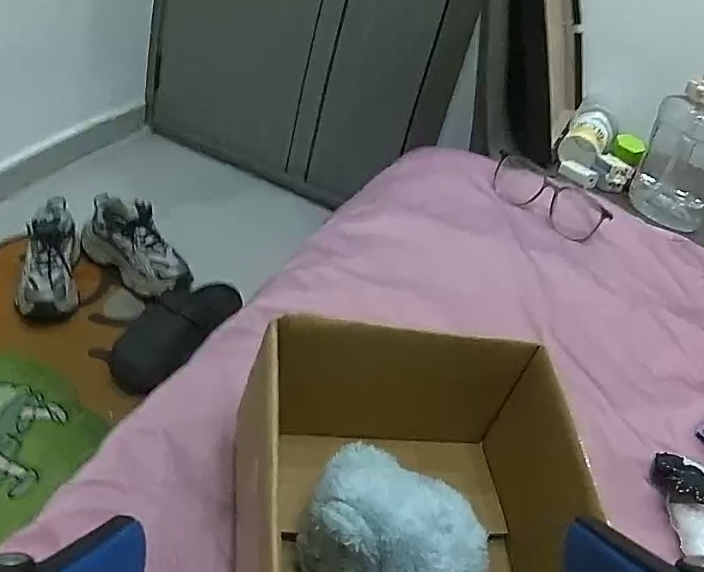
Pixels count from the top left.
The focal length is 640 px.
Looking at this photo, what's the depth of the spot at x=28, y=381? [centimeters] 91.3 centimeters
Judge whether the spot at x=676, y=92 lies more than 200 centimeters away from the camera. Nope
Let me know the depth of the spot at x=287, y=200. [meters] 1.513 meters
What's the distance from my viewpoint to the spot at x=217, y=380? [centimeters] 40.1 centimeters
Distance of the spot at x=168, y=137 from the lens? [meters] 1.644 meters
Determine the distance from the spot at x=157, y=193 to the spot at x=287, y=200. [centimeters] 30.7 centimeters
